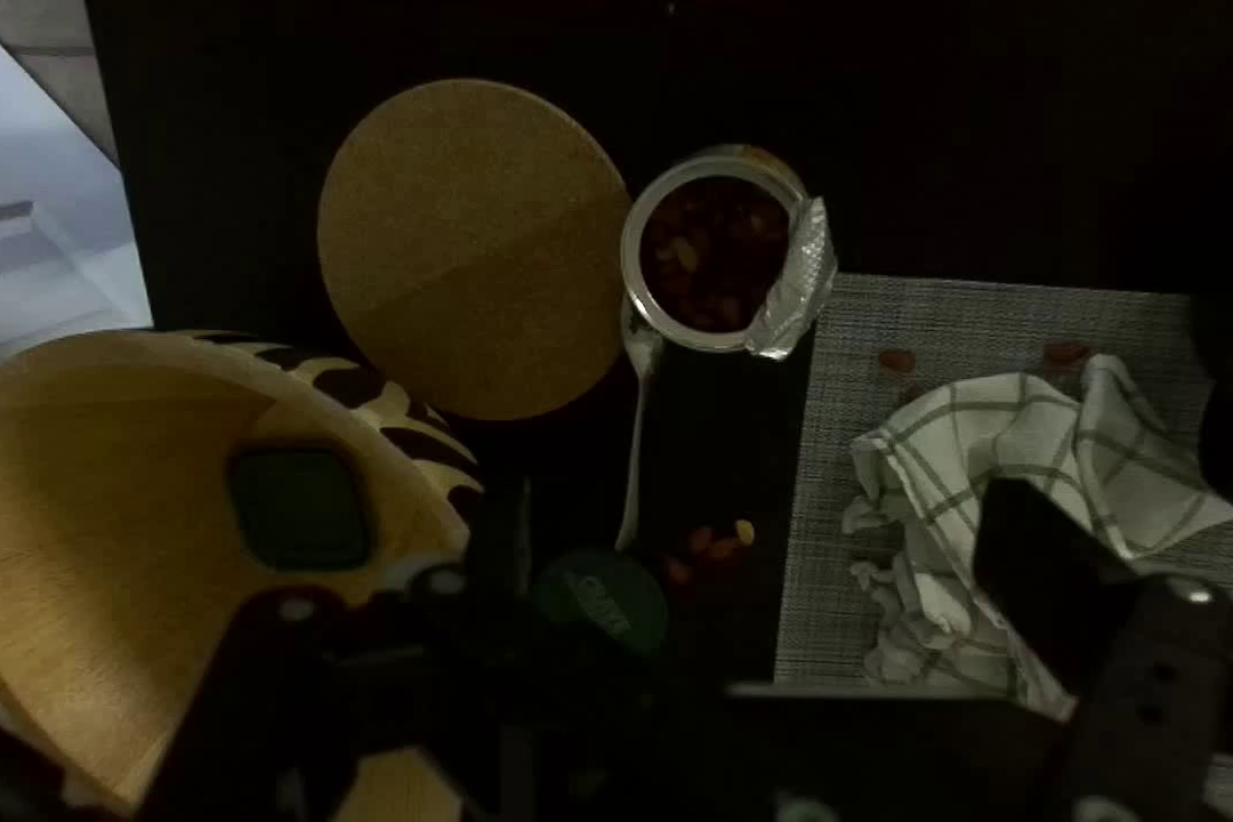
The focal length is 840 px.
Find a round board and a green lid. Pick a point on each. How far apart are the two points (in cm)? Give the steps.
Round board: at (472, 247), depth ~ 44.3 cm
Green lid: at (603, 598), depth ~ 51.8 cm
Offset in the image plane ~ 21.5 cm
Depth offset = 51.8 - 44.3 = 7.5 cm
Straight-line distance = sqrt(offset in the image plane**2 + depth offset**2) = sqrt(21.5**2 + 7.5**2) = 22.8 cm
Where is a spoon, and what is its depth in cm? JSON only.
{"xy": [636, 446], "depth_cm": 46.8}
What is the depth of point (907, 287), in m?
0.411
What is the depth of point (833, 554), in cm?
47.3
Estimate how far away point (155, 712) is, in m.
0.503
